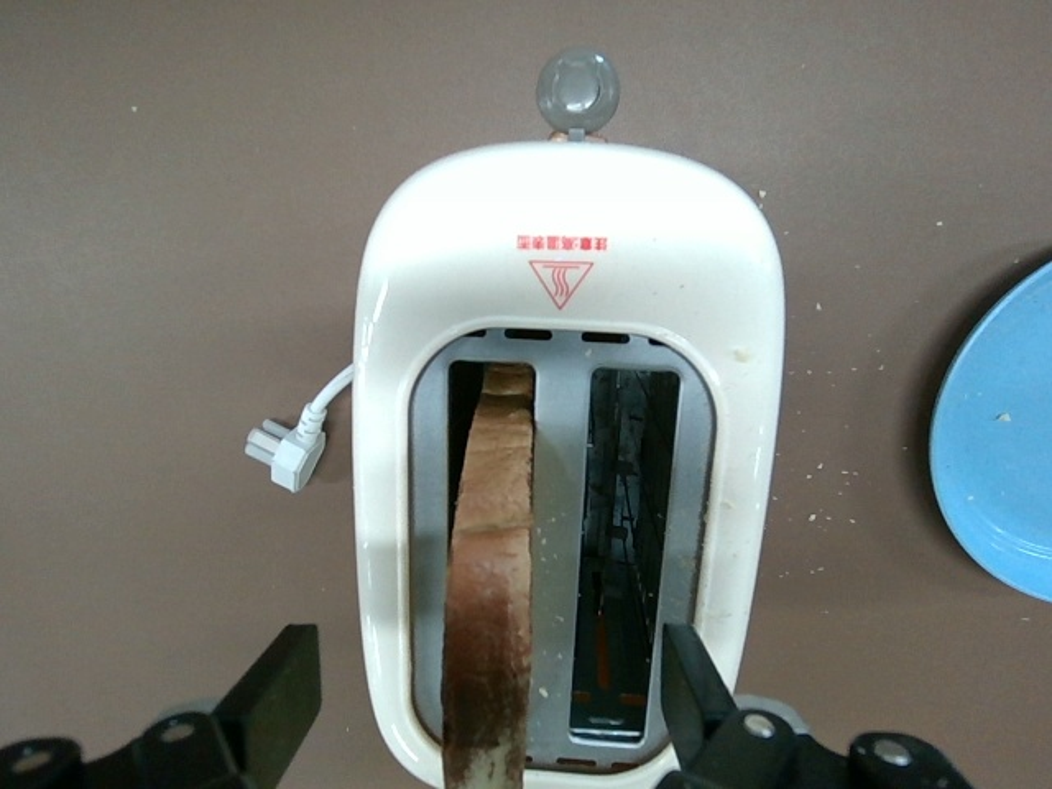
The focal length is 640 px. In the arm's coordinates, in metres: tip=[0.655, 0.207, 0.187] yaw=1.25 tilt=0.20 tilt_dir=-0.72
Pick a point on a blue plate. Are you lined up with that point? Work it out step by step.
Blue plate: pixel (992, 428)
Spot straight below the gripper: (491, 642)
Offset right in the picture: about 0.236 m
Offset up in the picture: about -0.003 m
Picture right, in the arm's axes = (cos(yaw), sin(yaw)) = (cos(1.25), sin(1.25)) = (0.315, 0.949)
Picture up, in the arm's axes = (-sin(yaw), cos(yaw)) = (-0.949, 0.315)
Move = offset right * picture right + offset up * picture up = 0.236 * (0.315, 0.949) + (-0.003) * (-0.949, 0.315) = (0.077, 0.223) m
Goal = tip + move = (0.655, 0.207) + (0.077, 0.223) = (0.732, 0.430) m
Distance to move = sqrt(0.077^2 + 0.223^2) = 0.236 m
Lined up (within 0.02 m)? 0.236 >= 0.02, so no
